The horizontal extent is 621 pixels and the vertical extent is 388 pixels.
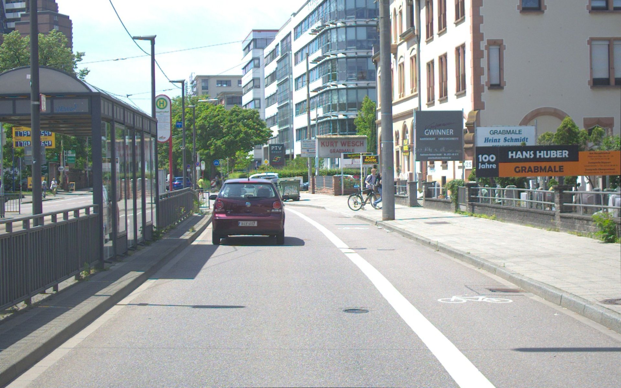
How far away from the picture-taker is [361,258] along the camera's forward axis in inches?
823

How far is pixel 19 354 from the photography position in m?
9.00

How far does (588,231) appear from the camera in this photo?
23482 mm

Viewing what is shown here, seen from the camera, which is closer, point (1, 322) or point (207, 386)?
point (207, 386)

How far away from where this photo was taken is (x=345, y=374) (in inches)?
344

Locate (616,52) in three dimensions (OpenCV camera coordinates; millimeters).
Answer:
(13694, -6097, 49287)

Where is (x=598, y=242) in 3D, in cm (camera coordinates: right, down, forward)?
(578, 103, 2207)

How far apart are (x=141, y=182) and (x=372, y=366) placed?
39.0 ft

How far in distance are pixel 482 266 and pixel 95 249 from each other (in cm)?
706

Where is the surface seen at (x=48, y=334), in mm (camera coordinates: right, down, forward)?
(-2398, 1318, 10215)

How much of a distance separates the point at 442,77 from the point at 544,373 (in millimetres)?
49964

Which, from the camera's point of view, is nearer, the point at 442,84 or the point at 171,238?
the point at 171,238

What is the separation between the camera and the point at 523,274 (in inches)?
650

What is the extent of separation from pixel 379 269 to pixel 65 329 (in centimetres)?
868

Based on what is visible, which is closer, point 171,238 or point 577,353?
point 577,353

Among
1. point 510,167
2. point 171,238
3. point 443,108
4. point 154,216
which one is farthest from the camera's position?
point 443,108

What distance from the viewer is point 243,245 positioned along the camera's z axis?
82.0 ft

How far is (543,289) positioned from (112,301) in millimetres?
5577

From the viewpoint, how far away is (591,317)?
1211 centimetres

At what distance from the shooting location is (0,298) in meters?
10.3

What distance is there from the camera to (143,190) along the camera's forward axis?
20385 mm

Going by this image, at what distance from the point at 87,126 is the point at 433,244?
9.15 m

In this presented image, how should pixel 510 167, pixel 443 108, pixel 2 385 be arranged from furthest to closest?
1. pixel 443 108
2. pixel 510 167
3. pixel 2 385
